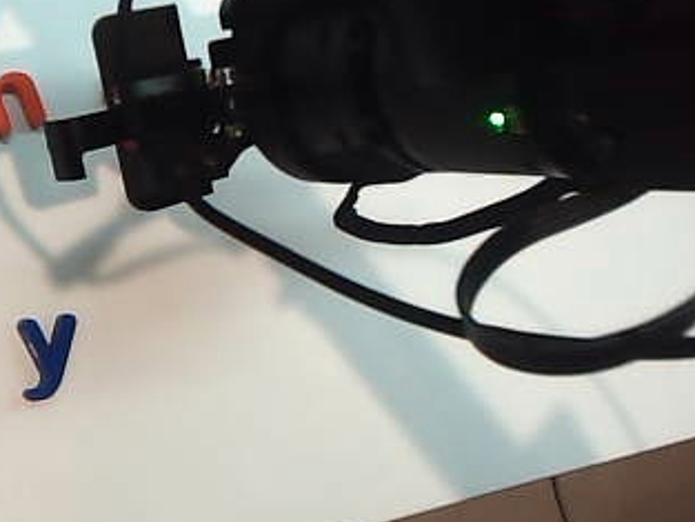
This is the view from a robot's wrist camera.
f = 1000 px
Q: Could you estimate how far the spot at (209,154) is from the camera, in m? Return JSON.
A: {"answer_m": 0.301}
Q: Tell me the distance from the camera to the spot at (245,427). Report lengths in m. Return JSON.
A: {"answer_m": 0.436}
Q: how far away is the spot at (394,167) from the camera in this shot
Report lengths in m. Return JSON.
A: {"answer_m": 0.275}
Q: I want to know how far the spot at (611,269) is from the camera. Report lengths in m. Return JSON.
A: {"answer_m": 0.562}
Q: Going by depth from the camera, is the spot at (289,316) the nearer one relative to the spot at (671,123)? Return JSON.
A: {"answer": false}
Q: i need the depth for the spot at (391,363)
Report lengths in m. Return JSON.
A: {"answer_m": 0.480}
